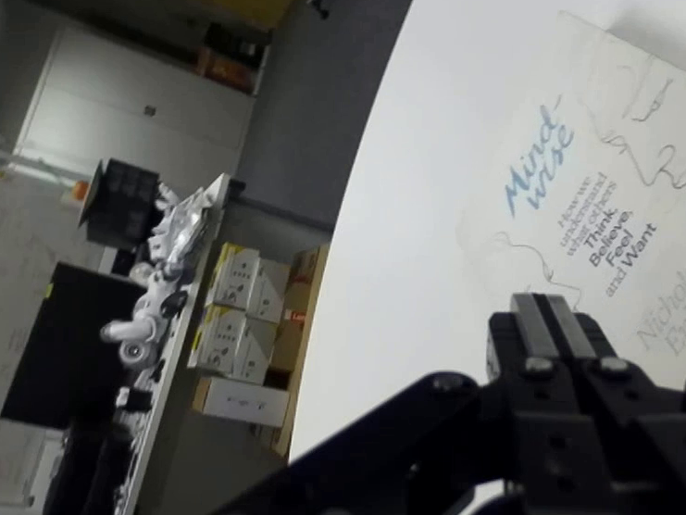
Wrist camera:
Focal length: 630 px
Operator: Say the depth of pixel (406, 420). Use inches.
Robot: 4.3 inches or so.
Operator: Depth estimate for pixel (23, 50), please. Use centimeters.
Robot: Pixel (23, 50) sits about 601.9 centimeters away.
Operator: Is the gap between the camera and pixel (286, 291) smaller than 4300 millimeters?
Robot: yep
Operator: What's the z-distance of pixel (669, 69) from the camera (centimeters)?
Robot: The camera is 26.3 centimeters from pixel (669, 69).
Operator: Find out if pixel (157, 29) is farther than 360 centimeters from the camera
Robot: yep
